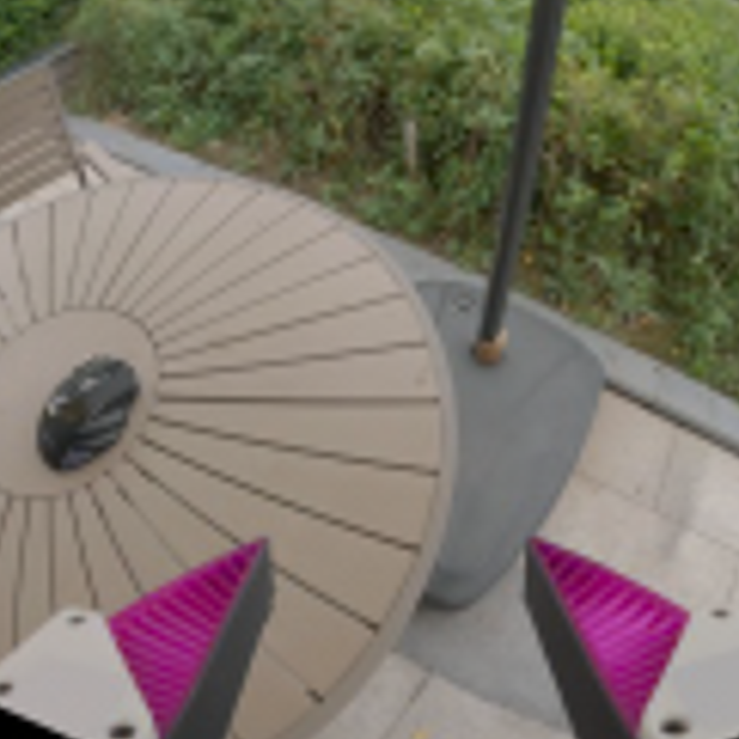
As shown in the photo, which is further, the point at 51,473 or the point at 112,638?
the point at 51,473

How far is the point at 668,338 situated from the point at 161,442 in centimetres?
154.5

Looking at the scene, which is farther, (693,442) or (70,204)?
(693,442)

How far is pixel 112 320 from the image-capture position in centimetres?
55.8

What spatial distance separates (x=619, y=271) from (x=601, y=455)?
1.816 ft

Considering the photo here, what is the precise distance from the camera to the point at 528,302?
165.7cm

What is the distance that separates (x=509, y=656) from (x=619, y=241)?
117.8 centimetres

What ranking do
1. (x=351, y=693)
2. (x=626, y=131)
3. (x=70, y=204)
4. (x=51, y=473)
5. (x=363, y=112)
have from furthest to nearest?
(x=363, y=112) > (x=626, y=131) > (x=70, y=204) > (x=51, y=473) > (x=351, y=693)

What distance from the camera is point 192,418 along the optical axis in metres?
0.49

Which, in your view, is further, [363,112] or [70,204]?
[363,112]

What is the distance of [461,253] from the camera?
5.821ft

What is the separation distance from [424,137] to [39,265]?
1387mm

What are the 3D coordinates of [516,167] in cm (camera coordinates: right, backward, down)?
(26.0, -88.8, -36.2)

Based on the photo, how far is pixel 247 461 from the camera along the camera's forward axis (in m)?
0.46

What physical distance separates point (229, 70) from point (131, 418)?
2.08 metres

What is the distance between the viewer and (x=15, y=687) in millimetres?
71

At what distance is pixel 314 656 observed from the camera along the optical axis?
1.165 feet

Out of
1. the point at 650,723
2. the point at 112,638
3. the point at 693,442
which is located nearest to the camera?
the point at 650,723

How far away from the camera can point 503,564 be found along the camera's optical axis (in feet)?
3.53

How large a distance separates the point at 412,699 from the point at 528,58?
1.25m

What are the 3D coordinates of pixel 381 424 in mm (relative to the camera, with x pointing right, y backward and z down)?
(11, -486, 50)

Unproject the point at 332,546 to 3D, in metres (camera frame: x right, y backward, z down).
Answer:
(-0.030, -0.412, 0.142)

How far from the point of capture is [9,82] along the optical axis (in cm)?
89.1
